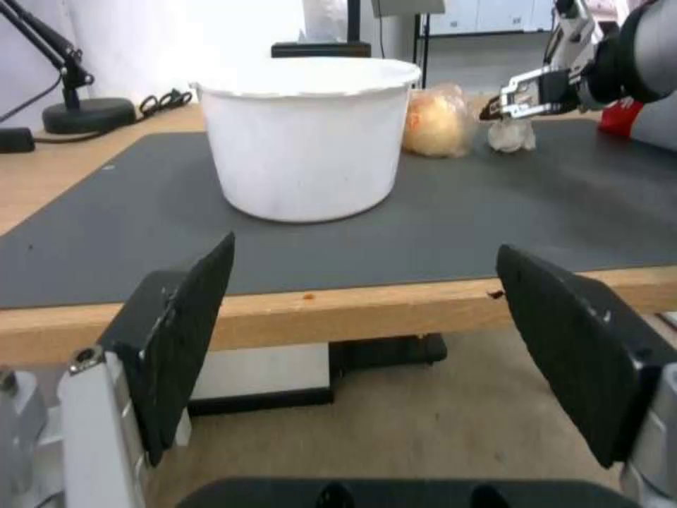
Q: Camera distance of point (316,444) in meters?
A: approximately 1.057 m
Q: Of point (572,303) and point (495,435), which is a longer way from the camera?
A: point (495,435)
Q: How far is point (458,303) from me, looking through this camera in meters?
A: approximately 0.249 m
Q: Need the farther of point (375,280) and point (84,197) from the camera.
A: point (84,197)
